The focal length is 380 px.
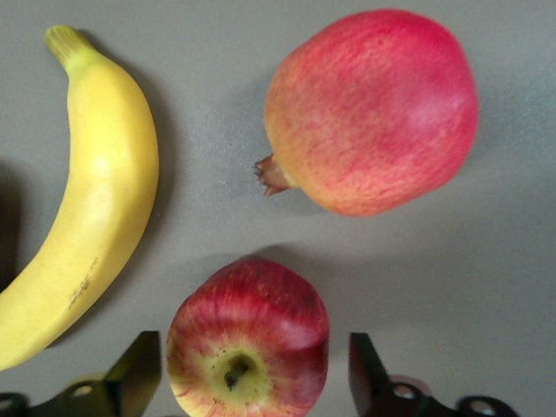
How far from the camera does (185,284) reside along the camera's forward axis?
0.211m

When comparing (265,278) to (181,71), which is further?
(181,71)

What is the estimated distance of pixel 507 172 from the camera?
0.179 m

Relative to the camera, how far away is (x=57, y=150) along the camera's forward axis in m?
0.211

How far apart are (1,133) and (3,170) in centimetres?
2.1

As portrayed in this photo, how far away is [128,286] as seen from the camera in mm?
217

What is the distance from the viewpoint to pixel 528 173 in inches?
6.99

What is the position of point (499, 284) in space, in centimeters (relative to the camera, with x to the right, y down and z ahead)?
(11.0, 3.8, 18.7)

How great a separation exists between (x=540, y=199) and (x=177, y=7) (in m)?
0.199

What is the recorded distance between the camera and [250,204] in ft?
0.653

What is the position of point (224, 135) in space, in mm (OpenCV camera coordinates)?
(-27, -38, 196)

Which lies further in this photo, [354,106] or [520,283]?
[520,283]

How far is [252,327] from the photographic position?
0.458ft

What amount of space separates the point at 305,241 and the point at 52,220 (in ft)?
0.480

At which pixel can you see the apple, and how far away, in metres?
[247,347], 0.142 metres

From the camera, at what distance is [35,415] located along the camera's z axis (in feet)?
0.340

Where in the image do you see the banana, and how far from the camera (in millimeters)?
(80, 206), 173 millimeters

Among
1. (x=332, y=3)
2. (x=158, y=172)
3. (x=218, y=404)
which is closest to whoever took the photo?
(x=218, y=404)

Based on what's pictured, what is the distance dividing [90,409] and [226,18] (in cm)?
17.3
